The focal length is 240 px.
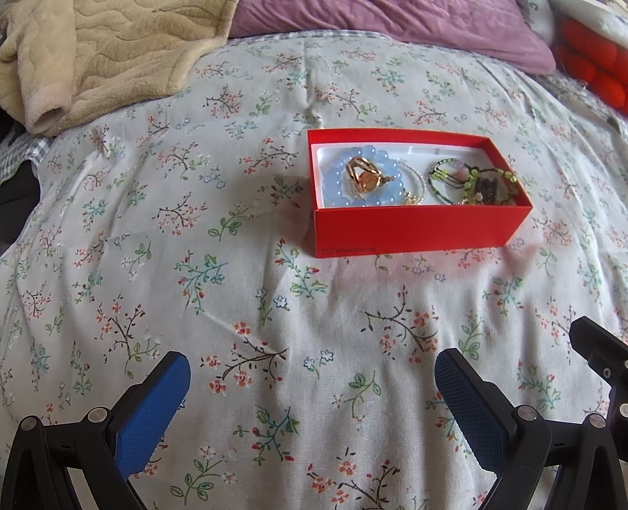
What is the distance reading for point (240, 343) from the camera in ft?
0.620

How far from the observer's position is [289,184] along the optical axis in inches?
10.39

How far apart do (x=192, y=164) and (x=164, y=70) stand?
23.1cm

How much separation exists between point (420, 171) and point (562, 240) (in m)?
0.181

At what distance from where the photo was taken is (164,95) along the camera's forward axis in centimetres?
34.4

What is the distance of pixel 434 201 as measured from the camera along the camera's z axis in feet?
0.706

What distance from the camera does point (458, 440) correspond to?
0.480 ft

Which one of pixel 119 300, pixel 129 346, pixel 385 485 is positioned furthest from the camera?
pixel 119 300

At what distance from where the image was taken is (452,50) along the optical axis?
44.6 cm

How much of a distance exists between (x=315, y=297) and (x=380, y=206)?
0.079 metres

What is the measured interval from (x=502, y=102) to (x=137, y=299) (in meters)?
0.537

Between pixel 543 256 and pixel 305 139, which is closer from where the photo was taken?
pixel 543 256

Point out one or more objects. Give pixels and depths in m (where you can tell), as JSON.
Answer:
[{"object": "red box", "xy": [416, 232], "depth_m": 0.206}, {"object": "thin pearl strand", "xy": [420, 183]}, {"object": "pale blue bead bracelet", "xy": [342, 184]}]

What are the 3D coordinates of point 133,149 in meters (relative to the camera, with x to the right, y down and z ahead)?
(-0.271, -0.171, 0.347)

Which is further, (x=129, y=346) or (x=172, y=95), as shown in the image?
(x=172, y=95)

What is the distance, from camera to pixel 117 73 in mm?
390

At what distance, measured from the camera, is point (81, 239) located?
0.264 metres

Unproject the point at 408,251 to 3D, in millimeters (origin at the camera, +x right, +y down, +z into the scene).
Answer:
(77, -10, 229)
